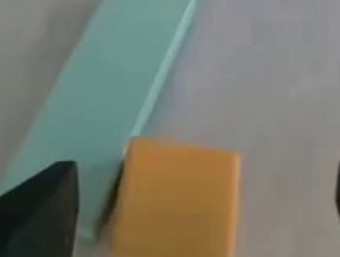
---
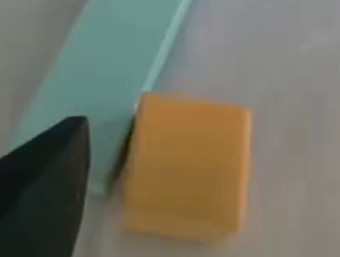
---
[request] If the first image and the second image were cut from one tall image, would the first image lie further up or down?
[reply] up
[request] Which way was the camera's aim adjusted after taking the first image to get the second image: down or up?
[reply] down
